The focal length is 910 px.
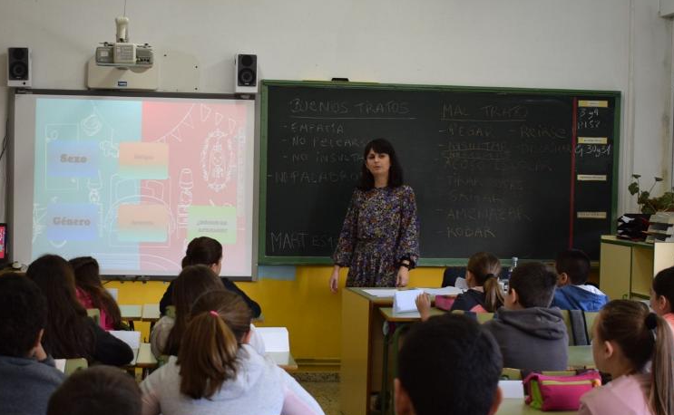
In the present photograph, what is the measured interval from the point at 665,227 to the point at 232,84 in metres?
3.04

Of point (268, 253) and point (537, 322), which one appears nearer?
point (537, 322)

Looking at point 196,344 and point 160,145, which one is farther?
point 160,145

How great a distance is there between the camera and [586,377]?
3.18 meters

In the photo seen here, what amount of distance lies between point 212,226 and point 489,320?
2.86 metres

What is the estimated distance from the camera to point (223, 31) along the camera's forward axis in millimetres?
6358

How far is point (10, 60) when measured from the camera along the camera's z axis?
5998 mm

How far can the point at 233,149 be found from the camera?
6.39 meters

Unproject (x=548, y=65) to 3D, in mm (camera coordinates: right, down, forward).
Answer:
(1553, -1049, 6874)

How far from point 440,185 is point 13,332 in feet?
15.6

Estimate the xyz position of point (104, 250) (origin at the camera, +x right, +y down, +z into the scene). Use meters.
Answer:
(-1.62, 0.30, 6.25)

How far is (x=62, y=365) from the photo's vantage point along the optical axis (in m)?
2.93

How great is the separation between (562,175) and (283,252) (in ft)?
7.03

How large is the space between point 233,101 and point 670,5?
3.26 m

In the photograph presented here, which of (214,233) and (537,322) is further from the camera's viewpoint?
(214,233)

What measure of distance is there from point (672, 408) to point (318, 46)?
435 centimetres

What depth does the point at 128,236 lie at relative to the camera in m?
6.27

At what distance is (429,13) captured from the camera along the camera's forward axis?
667 cm

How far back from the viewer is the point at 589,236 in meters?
6.93

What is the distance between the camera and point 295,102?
647 centimetres

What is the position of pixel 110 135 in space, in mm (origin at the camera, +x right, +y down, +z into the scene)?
(-1571, -500, 6212)

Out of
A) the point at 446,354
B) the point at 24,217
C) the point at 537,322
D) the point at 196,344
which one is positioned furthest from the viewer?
the point at 24,217

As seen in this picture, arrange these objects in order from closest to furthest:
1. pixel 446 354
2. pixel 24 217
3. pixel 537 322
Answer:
pixel 446 354
pixel 537 322
pixel 24 217
